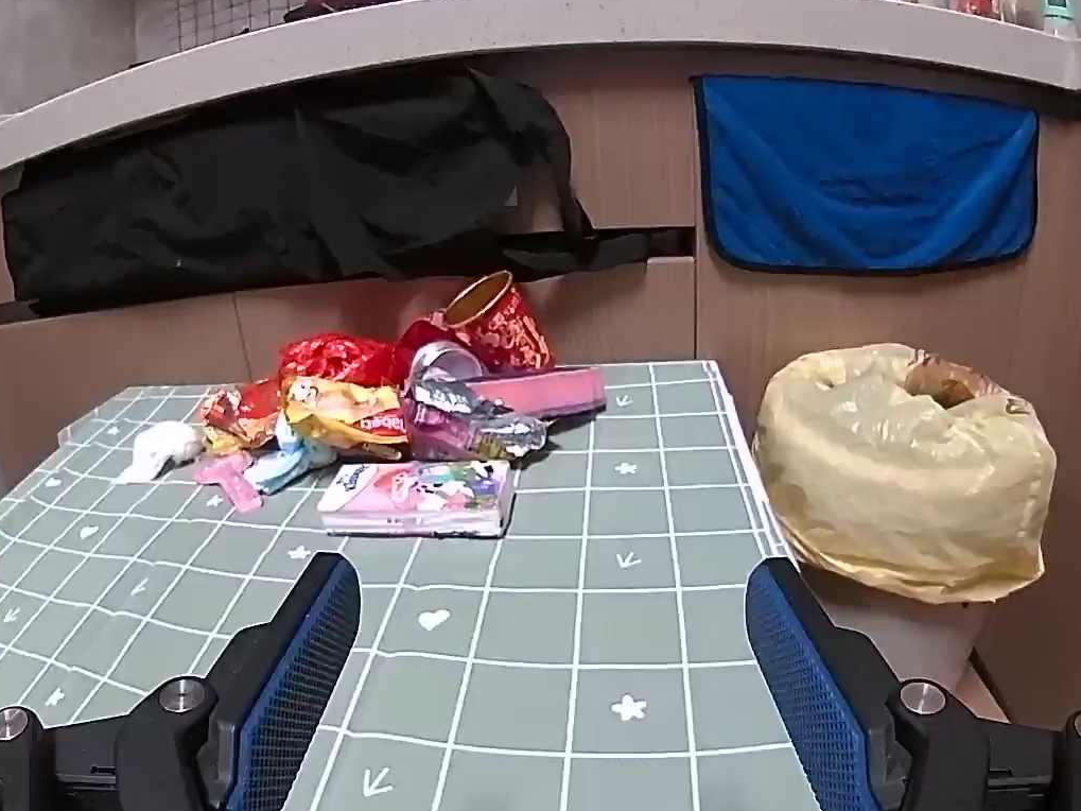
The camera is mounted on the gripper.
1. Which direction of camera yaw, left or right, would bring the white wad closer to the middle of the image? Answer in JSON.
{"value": "left"}
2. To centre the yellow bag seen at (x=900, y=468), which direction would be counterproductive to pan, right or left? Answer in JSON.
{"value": "left"}
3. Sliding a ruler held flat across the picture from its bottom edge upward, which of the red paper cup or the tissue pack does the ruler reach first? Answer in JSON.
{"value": "the tissue pack"}
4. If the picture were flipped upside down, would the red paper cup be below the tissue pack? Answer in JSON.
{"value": "yes"}
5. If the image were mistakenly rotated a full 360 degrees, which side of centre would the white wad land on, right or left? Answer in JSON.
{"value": "left"}
